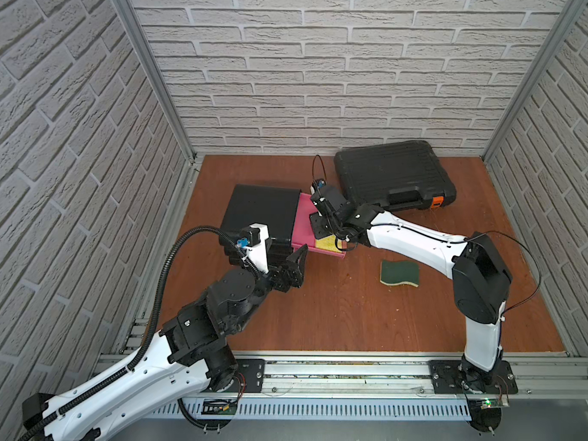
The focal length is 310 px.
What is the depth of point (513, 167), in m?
1.106
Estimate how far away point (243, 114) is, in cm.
114.0
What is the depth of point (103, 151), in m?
0.771
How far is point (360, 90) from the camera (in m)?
1.060
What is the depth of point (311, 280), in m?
0.918
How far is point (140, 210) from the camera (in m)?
0.941
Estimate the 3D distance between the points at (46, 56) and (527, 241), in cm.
136.5
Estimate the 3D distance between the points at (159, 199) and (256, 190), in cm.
39.7
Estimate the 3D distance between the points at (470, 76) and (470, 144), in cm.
31.2
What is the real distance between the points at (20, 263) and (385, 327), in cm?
80.2
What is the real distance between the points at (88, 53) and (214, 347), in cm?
71.2
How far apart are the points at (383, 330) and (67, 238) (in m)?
0.778
